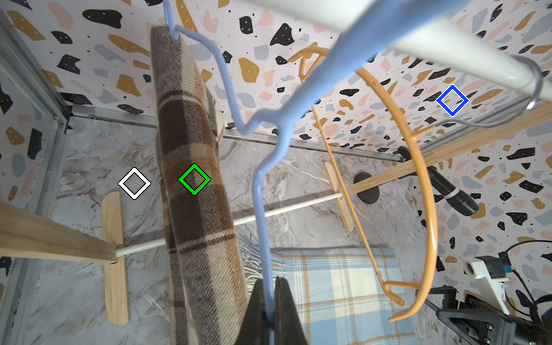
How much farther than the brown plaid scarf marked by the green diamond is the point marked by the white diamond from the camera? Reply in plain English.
Around 0.242 m deeper.
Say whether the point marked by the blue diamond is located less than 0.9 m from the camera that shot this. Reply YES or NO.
YES.
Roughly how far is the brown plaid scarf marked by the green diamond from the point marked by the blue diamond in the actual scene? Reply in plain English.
I'd say 0.749 m.
